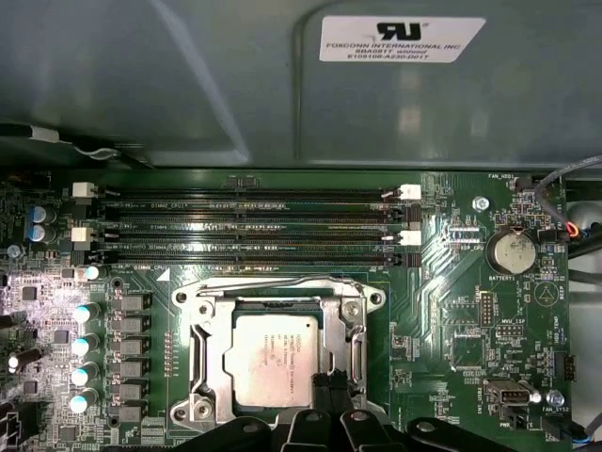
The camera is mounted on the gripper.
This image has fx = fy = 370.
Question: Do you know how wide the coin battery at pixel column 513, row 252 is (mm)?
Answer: About 24 millimetres

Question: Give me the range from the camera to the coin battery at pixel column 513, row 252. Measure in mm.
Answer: About 176 millimetres

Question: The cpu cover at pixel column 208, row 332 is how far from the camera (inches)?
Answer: About 6.9 inches

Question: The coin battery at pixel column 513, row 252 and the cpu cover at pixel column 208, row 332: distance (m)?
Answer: About 0.150 metres

